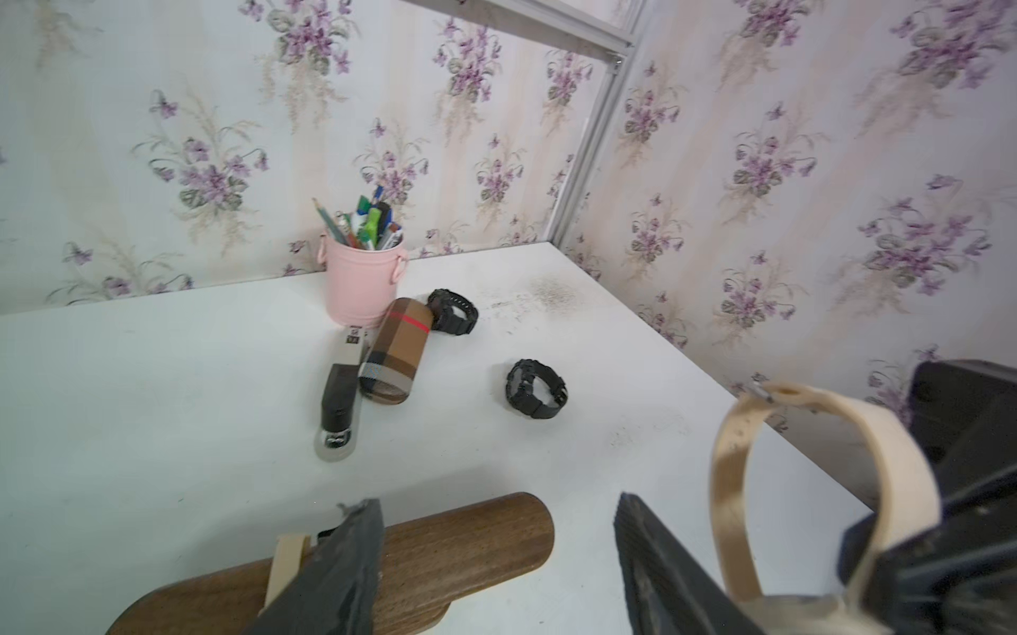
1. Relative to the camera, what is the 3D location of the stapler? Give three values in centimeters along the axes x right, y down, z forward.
-14.9, 7.6, 32.4
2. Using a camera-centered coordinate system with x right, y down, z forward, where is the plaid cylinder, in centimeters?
-12.3, 4.3, 41.8
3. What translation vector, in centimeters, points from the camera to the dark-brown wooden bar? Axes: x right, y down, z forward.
-2.3, 14.9, 24.7
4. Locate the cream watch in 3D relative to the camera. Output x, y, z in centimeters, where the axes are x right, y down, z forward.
8.6, 6.0, 13.2
